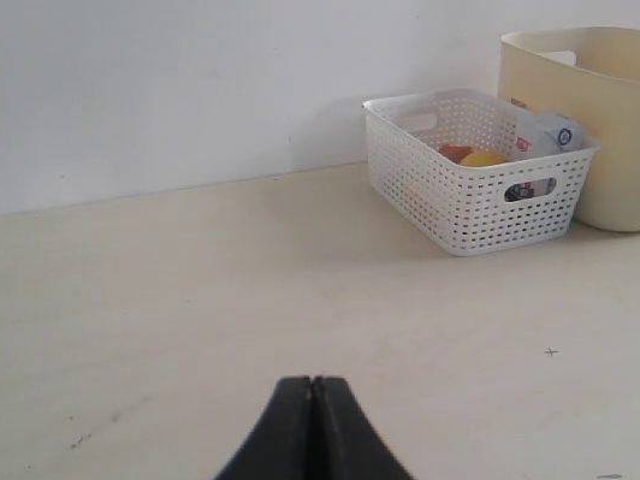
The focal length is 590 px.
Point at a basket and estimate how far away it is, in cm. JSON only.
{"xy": [455, 203], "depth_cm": 51.9}
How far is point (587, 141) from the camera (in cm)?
53.7
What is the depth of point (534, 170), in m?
0.508
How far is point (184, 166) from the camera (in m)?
0.675
